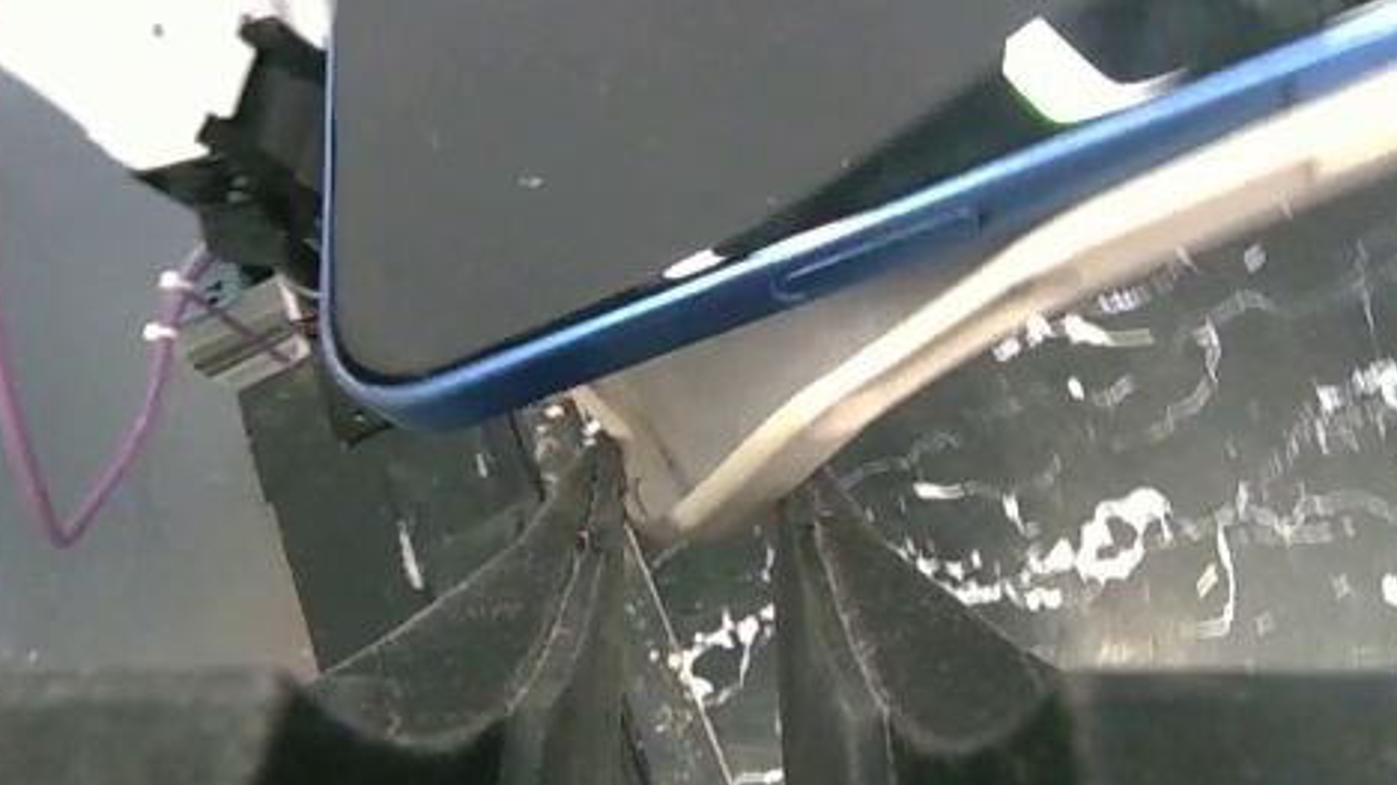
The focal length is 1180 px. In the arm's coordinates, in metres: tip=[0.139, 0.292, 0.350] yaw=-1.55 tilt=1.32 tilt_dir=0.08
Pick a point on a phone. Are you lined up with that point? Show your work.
Phone: at (720, 46)
Where the gripper would land if it went straight down: (709, 477)
Error right in the picture ≈ 0.015 m
Error up in the picture ≈ 0.020 m
Picture right, in the arm's axes = (cos(yaw), sin(yaw)) = (cos(-1.55), sin(-1.55)) = (0.021, -1.000)
Picture up, in the arm's axes = (-sin(yaw), cos(yaw)) = (1.000, 0.021)
Move = error right * picture right + error up * picture up = 0.015 * (0.021, -1.000) + 0.020 * (1.000, 0.021) = (0.020, -0.015) m
Target = tip + move = (0.139, 0.292) + (0.020, -0.015) = (0.159, 0.277) m
Distance to move = sqrt(0.020^2 + (-0.015)^2) = 0.025 m
Lined up (within 0.02 m)? 0.025 >= 0.02, so no
